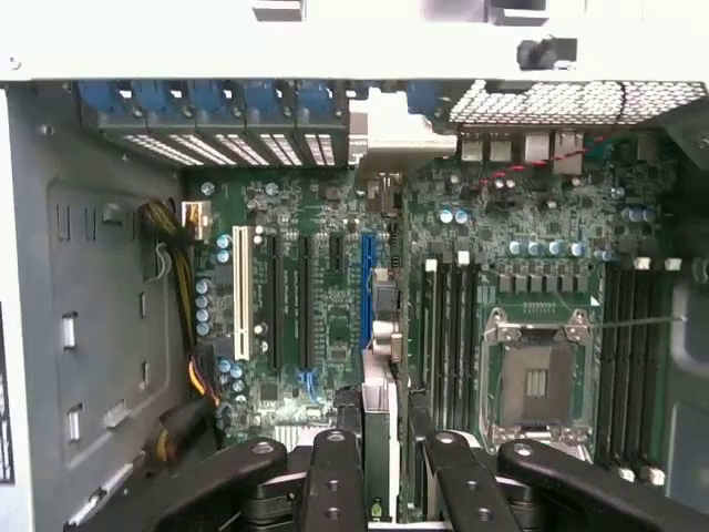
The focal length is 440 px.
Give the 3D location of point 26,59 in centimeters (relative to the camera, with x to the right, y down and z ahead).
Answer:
(-10.2, -6.6, 13.4)

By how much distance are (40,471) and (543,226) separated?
0.293 meters

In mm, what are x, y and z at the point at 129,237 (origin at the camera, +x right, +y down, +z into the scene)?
(-114, -17, 221)

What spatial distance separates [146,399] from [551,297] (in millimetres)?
259

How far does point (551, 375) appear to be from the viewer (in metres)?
0.295

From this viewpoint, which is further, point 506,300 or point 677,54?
point 506,300

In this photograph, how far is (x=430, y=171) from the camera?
0.286m

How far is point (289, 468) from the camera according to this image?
99 millimetres

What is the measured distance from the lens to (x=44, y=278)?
0.159m

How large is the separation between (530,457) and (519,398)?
218 millimetres

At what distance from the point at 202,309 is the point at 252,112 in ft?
0.498

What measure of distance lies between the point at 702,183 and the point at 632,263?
0.066 meters

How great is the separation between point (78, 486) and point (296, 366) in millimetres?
140

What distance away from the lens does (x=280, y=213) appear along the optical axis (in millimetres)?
287

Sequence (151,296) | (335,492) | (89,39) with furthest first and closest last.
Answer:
(151,296)
(89,39)
(335,492)

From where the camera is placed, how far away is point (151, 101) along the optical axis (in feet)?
0.544

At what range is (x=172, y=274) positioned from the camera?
0.270m

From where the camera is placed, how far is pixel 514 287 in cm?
28.9

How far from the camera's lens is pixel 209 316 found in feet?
0.946

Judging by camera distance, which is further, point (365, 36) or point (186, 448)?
point (186, 448)

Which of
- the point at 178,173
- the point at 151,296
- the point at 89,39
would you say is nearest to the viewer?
the point at 89,39

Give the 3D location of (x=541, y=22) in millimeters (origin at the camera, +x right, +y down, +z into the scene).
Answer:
(114, -152, 263)

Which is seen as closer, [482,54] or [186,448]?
[482,54]
